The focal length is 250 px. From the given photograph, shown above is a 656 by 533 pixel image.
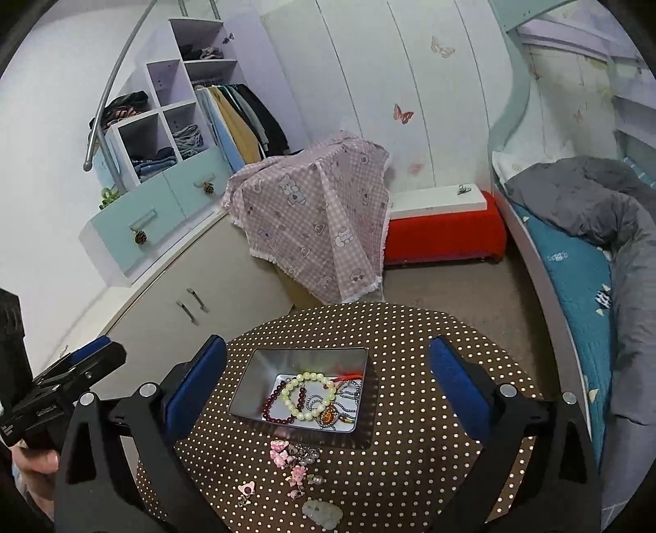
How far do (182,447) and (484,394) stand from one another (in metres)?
0.393

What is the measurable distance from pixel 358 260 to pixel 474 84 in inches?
48.57

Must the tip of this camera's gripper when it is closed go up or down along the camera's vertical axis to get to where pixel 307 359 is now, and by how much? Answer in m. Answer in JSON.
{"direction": "down", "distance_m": 0.072}

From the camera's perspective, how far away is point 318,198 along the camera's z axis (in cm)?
94.0

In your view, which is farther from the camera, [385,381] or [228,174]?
[228,174]

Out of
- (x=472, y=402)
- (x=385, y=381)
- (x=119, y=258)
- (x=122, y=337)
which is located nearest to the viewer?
(x=472, y=402)

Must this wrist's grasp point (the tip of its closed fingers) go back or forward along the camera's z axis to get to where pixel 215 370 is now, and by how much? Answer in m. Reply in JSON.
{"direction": "back", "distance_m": 0.034}

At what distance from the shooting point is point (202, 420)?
0.294 metres

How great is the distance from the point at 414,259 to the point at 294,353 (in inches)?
50.46

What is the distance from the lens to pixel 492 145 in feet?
3.712

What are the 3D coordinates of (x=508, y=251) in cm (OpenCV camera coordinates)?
(114.5, -9.7, 130.1)

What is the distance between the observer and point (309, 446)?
0.767 ft

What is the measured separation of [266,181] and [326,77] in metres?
0.862

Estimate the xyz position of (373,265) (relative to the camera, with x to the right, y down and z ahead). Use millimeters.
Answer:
(209, -8, 1130)

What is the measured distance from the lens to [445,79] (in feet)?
3.337

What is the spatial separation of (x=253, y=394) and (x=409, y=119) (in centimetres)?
153.0

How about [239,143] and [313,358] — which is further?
[239,143]

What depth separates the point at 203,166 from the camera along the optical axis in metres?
1.019

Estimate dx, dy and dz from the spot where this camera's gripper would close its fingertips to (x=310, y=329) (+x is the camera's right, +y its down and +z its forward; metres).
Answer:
(-0.026, 0.061, 0.262)

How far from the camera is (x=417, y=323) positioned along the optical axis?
0.326 metres

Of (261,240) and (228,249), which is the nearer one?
(228,249)

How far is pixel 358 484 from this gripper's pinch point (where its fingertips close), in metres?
0.191

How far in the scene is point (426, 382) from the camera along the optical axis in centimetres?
25.4

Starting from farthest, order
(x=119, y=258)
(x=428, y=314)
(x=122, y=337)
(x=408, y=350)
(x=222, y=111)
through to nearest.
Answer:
1. (x=222, y=111)
2. (x=119, y=258)
3. (x=122, y=337)
4. (x=428, y=314)
5. (x=408, y=350)

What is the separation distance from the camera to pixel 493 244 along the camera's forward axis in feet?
3.904

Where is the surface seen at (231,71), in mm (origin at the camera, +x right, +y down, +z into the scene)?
(-638, -1307, 1222)

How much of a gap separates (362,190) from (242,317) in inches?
32.93
